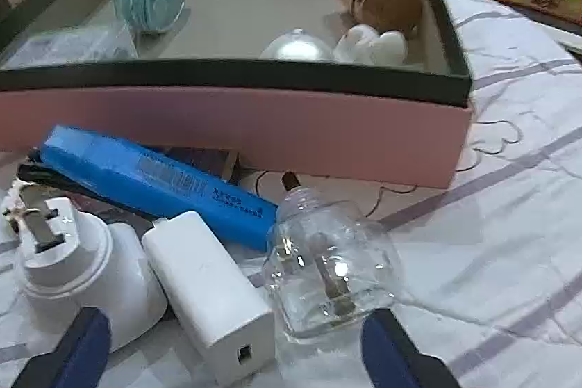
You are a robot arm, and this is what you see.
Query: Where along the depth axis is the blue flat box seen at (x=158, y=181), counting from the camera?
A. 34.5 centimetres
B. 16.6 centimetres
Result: B
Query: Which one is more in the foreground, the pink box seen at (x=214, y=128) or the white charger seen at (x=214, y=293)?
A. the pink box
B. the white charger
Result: B
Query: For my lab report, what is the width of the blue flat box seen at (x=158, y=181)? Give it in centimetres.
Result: 2.4 centimetres.
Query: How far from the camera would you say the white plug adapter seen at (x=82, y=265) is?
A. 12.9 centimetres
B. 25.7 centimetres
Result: A
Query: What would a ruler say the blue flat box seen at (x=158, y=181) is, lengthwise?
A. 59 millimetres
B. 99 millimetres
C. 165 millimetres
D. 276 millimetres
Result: B
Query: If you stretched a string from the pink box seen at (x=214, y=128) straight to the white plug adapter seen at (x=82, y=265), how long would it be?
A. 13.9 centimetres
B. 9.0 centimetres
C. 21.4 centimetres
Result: B
